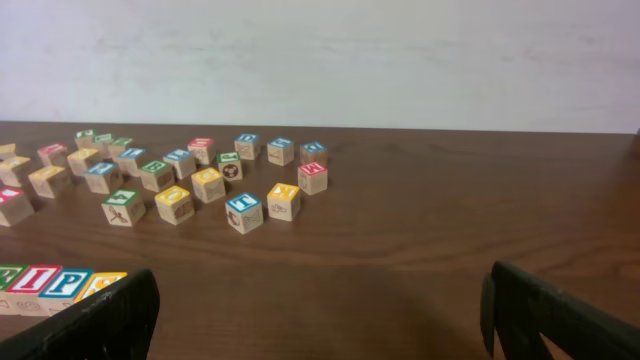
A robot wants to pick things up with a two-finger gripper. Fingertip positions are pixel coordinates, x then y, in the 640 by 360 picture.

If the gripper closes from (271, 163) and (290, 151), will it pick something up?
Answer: Yes

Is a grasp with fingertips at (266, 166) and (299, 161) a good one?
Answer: No

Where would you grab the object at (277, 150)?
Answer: [[264, 158], [296, 154]]

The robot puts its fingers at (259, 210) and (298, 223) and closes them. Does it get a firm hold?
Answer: No

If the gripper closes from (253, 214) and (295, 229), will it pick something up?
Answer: No

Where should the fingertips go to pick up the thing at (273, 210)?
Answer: [[265, 203], [305, 213]]

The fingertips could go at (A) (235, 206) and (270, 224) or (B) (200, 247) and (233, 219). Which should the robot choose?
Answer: A

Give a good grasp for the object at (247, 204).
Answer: [[223, 209], [271, 229]]

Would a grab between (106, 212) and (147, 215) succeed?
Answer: Yes

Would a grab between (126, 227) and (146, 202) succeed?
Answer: Yes

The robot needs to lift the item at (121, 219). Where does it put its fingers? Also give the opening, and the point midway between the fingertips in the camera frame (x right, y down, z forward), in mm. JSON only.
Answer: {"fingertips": [[86, 226], [159, 197]], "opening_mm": 82, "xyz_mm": [-229, 39, 384]}

